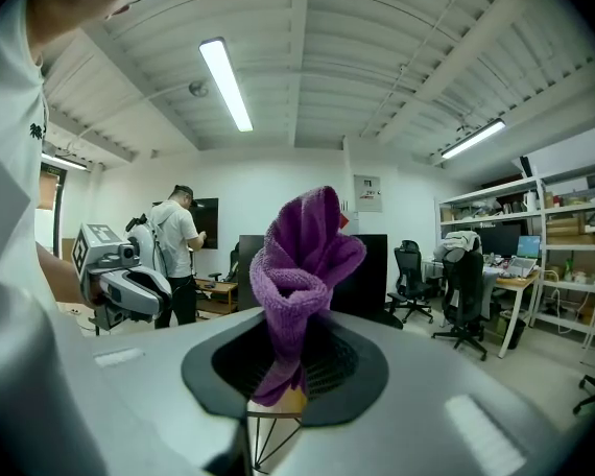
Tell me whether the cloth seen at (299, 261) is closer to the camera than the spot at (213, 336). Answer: no
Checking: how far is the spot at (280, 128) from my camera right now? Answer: 2.10 meters
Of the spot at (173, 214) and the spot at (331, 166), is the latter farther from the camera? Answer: yes
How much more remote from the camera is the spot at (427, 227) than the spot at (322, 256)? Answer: 2.39 meters
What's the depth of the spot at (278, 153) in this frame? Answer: 2.33 meters
